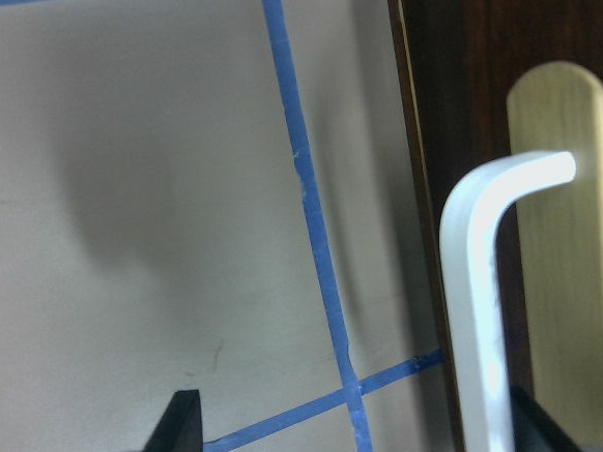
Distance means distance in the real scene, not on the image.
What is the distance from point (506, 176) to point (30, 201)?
0.202m

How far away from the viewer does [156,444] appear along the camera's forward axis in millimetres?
116

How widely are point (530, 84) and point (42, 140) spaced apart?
0.671 ft

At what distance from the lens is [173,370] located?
25.6 centimetres

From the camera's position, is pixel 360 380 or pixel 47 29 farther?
pixel 360 380

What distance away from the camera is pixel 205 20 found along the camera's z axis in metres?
0.234

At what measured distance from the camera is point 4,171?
21.7cm

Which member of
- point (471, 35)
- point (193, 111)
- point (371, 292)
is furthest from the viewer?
point (371, 292)

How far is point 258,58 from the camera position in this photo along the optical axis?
9.65 inches

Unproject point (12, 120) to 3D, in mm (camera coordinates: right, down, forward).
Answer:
(-129, -47, 215)

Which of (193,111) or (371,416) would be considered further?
(371,416)

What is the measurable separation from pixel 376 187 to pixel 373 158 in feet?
0.055

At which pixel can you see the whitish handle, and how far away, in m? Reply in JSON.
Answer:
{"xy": [481, 287], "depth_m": 0.138}

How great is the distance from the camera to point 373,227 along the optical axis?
0.919 feet

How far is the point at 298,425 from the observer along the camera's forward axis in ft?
0.933

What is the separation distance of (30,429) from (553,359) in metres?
0.240

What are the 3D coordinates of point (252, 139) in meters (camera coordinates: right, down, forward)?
(-0.026, -0.045, 0.250)

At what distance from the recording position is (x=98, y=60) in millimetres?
223
